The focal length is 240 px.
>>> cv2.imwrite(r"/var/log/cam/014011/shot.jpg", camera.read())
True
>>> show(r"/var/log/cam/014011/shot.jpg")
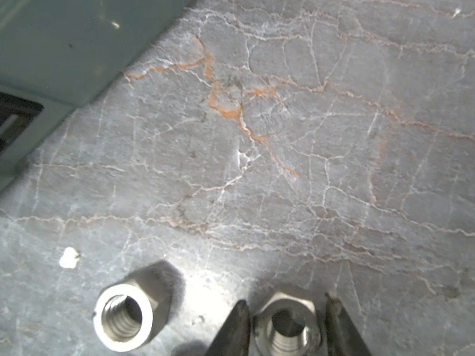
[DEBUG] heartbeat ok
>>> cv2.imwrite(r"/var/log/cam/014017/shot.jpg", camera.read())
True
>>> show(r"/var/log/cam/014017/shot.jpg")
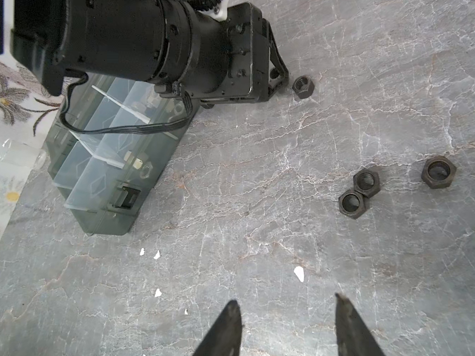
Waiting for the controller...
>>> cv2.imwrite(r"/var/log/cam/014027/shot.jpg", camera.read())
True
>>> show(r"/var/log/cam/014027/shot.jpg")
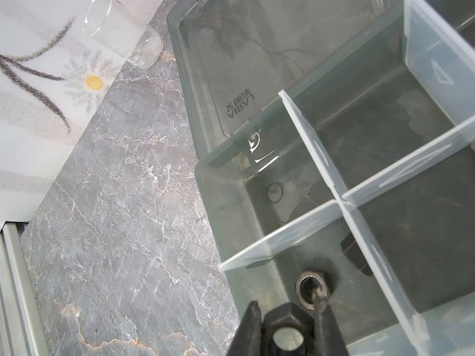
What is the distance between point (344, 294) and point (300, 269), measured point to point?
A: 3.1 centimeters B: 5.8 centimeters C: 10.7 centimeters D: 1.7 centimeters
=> A
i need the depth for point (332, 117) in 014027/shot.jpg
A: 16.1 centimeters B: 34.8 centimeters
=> A
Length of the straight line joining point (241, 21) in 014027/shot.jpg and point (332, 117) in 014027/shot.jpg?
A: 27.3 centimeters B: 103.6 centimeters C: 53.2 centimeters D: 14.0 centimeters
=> D
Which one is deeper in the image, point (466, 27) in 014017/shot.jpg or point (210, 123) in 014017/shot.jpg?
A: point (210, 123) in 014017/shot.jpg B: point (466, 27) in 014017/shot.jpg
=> A
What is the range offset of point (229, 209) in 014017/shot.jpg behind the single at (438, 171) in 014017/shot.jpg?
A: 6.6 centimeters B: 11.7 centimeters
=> B
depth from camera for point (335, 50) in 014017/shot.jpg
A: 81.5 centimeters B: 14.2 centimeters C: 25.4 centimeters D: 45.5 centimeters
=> C
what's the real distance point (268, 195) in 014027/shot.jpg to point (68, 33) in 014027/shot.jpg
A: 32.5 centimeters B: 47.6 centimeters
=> A
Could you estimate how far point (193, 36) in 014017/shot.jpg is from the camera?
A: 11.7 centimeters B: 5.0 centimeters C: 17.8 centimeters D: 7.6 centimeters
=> C
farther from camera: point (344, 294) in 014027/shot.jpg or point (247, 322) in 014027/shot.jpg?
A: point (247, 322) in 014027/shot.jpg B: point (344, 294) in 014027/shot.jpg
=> B
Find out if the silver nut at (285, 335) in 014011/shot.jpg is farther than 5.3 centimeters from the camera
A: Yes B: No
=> A
